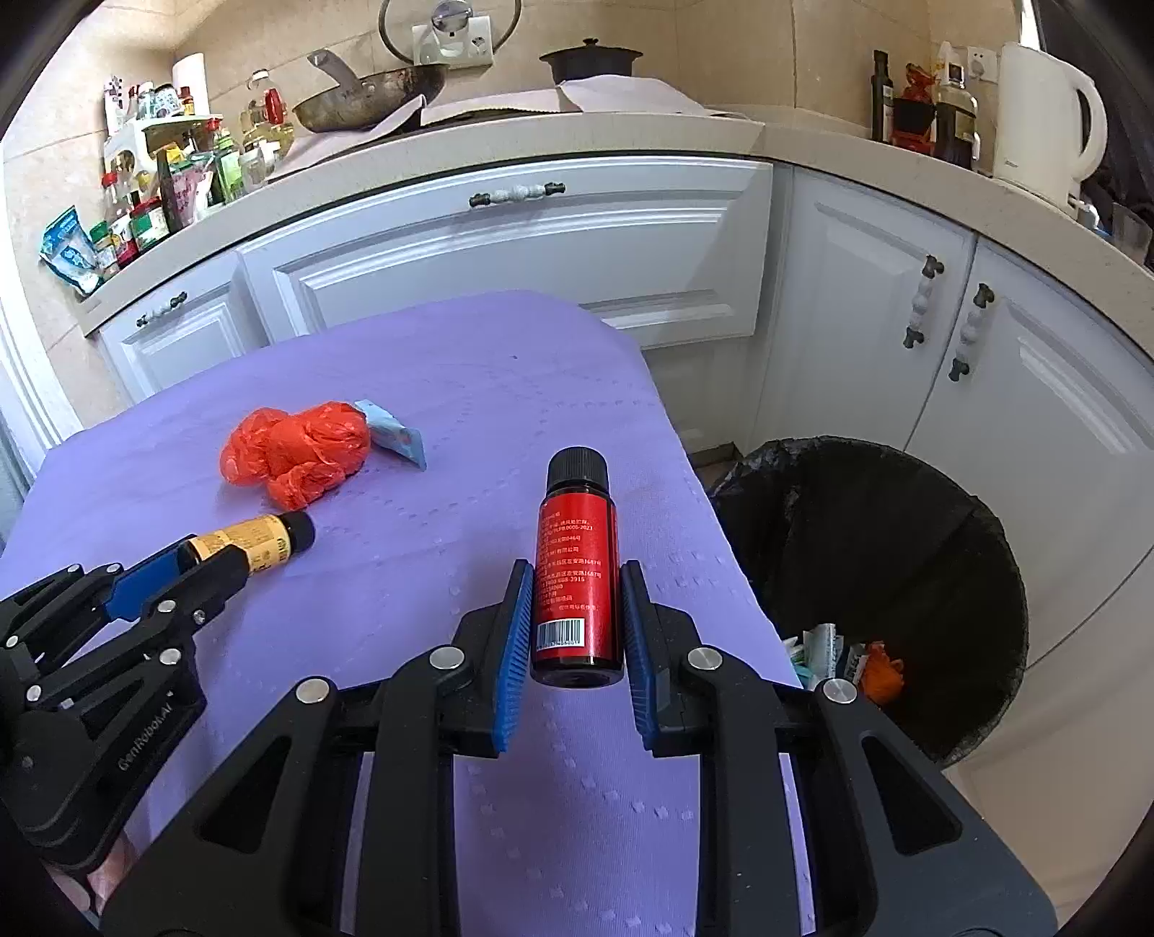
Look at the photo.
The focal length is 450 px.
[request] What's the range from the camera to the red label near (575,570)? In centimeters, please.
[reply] 11.0
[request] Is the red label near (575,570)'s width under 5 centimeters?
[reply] Yes.
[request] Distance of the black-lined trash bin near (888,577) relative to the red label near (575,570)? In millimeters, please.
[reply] 363
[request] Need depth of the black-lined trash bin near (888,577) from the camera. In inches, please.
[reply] 12.8
